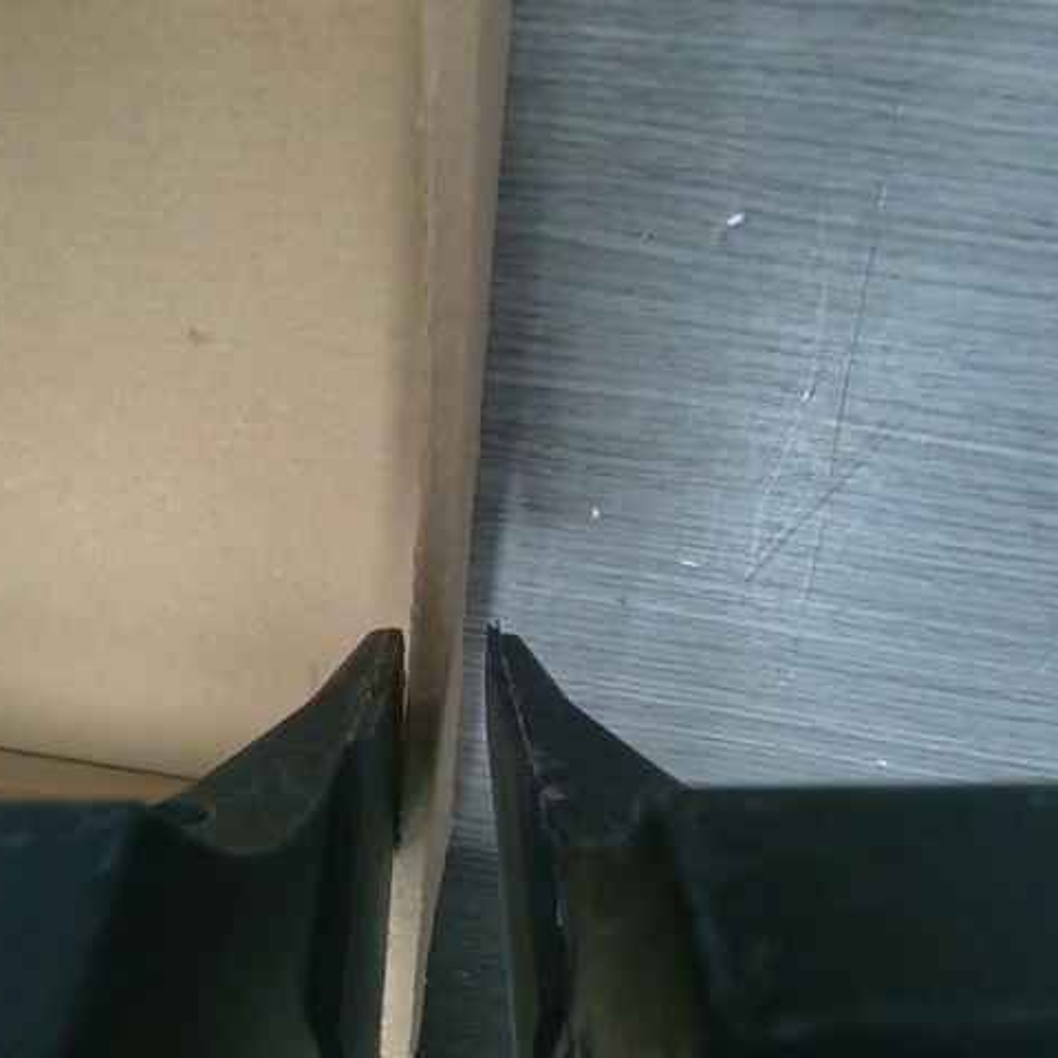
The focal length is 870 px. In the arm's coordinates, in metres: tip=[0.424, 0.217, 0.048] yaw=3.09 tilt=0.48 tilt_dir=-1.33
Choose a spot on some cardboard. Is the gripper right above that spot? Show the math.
Cardboard: at (122, 276)
Spot straight below the gripper: (438, 642)
Error right in the image: about -0.064 m
Error up in the image: about 0.056 m
Image right, in the arm's axes = (cos(yaw), sin(yaw)) = (cos(3.09), sin(3.09)) = (-0.999, 0.052)
Image up, in the arm's axes = (-sin(yaw), cos(yaw)) = (-0.052, -0.999)
Move = error right * image right + error up * image up = -0.064 * (-0.999, 0.052) + 0.056 * (-0.052, -0.999) = (0.061, -0.059) m
New position = tip + move = (0.424, 0.217) + (0.061, -0.059) = (0.485, 0.158) m
Length of the move = sqrt(0.061^2 + (-0.059)^2) = 0.085 m
Lined up (within 0.02 m)? 0.085 >= 0.02, so no
